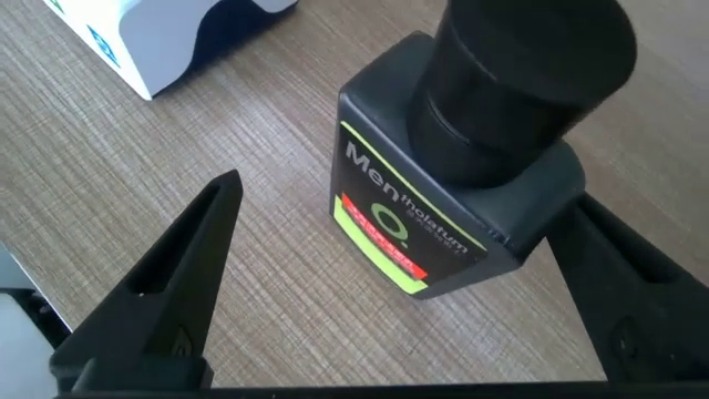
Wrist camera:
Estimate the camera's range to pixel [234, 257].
0.173 m
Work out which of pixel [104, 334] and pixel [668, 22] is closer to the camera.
pixel [104, 334]
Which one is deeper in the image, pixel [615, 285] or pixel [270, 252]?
pixel [270, 252]
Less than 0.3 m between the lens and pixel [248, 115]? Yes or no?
yes
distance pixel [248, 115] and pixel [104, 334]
0.152 m
